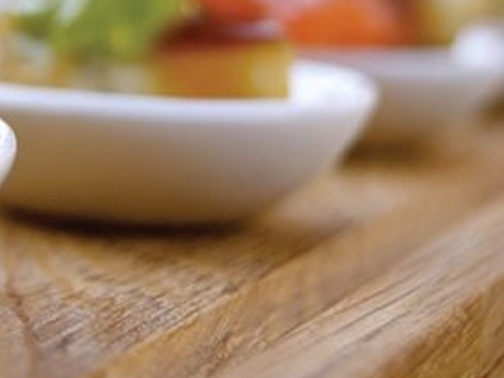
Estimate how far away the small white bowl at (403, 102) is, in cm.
46.6
